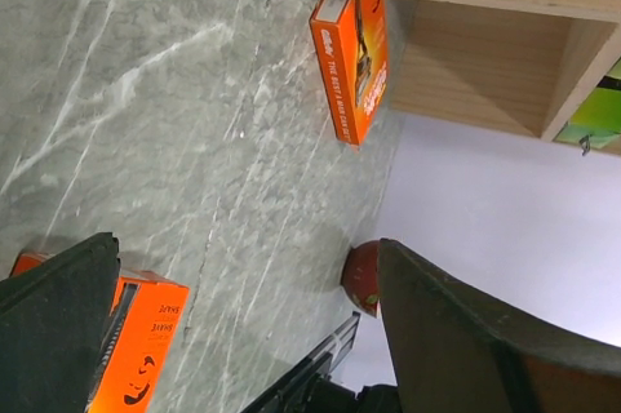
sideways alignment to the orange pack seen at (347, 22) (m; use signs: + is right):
0.07
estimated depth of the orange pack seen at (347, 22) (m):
0.40
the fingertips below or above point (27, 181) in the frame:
below
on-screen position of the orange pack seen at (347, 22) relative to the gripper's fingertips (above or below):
above
